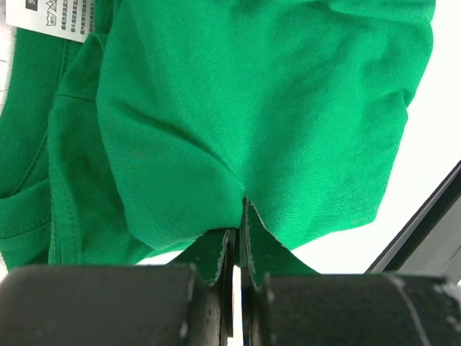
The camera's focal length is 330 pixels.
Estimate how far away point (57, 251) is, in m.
0.131
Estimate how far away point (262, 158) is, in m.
0.155
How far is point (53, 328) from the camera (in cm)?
3.0
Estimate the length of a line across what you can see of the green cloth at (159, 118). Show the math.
Physical size ≈ 21.6 cm
Edges: (1, 118), (406, 118)
Size in the image = 406 − 1 = 405 px
